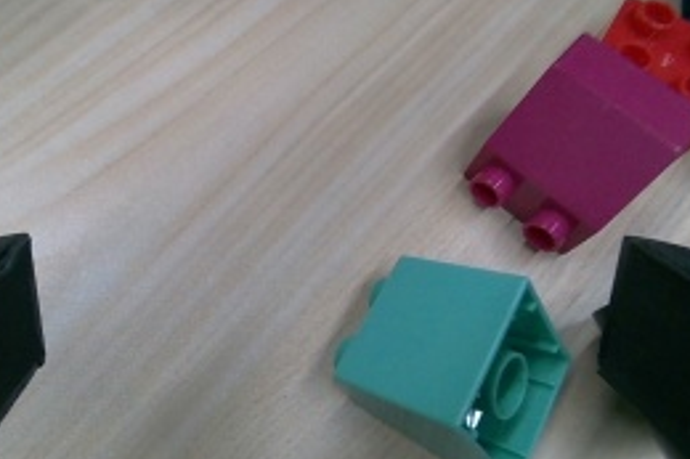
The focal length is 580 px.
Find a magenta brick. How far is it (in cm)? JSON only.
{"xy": [587, 139], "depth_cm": 12.5}
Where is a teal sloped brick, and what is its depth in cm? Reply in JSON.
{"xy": [447, 367], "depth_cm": 10.4}
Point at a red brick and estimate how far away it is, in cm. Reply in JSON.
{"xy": [680, 38], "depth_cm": 14.4}
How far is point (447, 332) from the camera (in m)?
0.108
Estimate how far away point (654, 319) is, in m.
0.084
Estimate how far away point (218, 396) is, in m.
0.128
